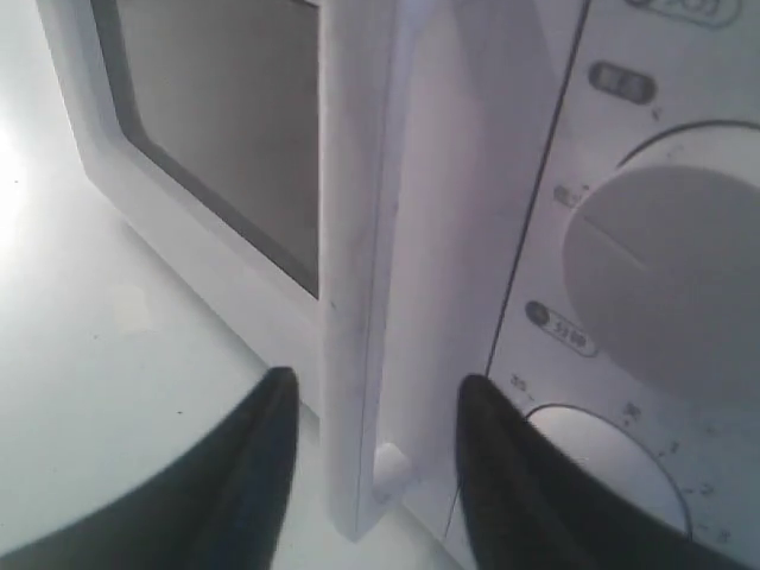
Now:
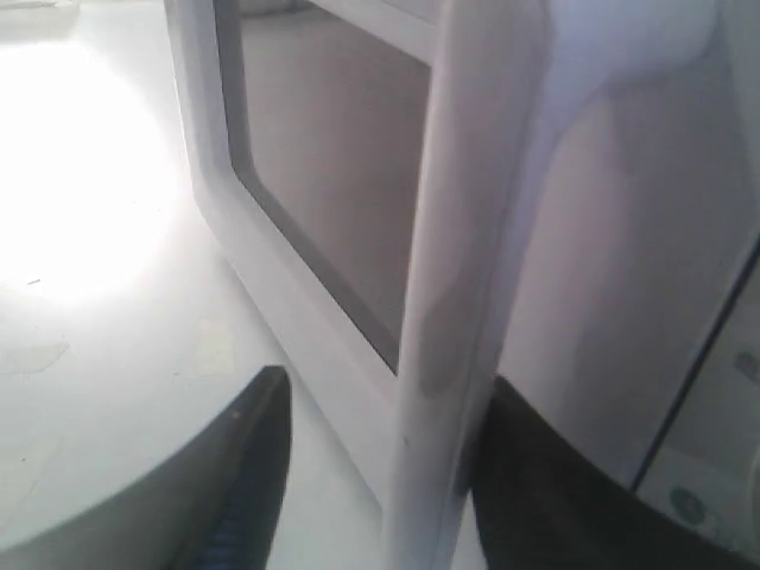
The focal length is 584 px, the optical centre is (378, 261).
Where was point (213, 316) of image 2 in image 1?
[122, 279]
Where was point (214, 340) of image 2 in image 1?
[128, 300]
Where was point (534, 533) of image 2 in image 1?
on the gripper
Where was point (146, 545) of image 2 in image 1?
on the gripper
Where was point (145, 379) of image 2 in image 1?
[64, 343]
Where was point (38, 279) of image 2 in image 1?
out of view
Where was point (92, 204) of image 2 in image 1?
out of view
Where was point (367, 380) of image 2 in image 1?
[286, 303]
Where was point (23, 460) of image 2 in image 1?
out of view
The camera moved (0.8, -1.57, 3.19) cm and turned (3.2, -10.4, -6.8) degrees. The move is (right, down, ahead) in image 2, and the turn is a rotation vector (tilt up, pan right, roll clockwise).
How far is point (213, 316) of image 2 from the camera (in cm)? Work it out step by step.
In image 1: (122, 279)
Lens distortion: small
With the camera's turn undone = (122, 279) rotated by (-3.2, 10.4, 6.8) degrees = (238, 287)
Shift in y = 287 - 316 = -29 px
Pixels from centre = 287 - 261 = 26 px
Depth = (focal length * move down - pixels from centre * move ahead) / shift = (584 * (-1.57) - 26 * 3.19) / (-29) = (-916.88 - 82.94) / (-29) = -999.82 / (-29) = 34.5 cm
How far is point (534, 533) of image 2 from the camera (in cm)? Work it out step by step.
In image 1: it moves with the camera, so can't triangulate
Depth by eye ~ 7.5 cm
